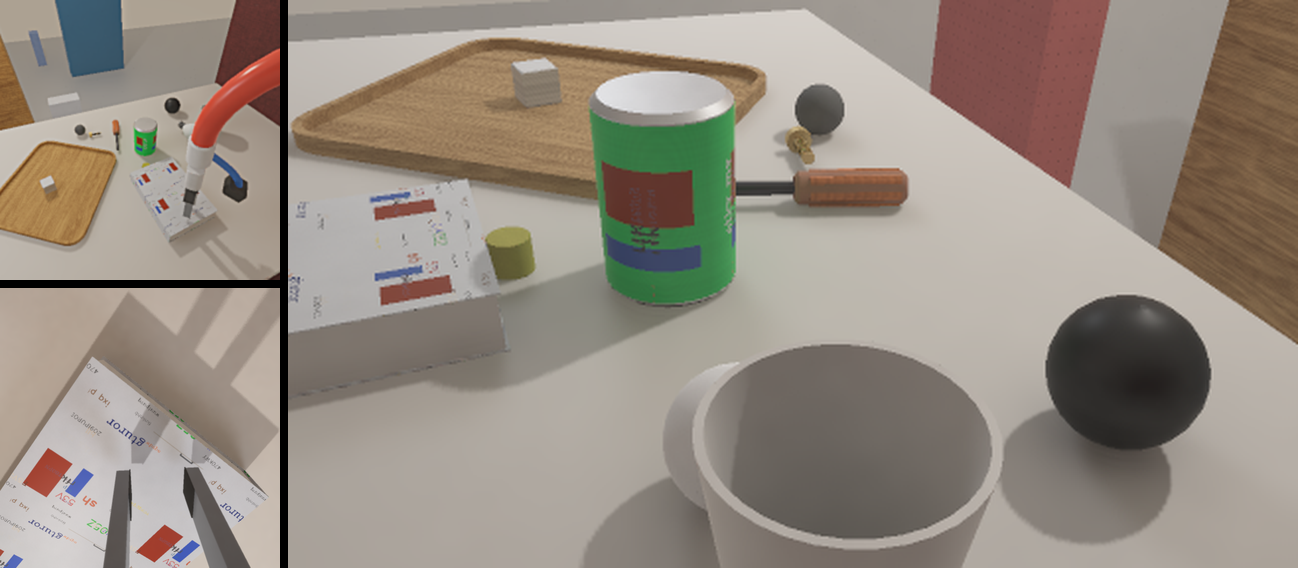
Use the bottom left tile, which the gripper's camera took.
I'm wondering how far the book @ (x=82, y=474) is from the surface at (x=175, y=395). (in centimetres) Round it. 8 cm.
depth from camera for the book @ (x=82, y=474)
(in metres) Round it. 0.13 m.
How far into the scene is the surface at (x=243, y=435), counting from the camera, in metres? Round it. 0.16 m.
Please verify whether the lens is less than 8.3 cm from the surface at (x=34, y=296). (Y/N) N.
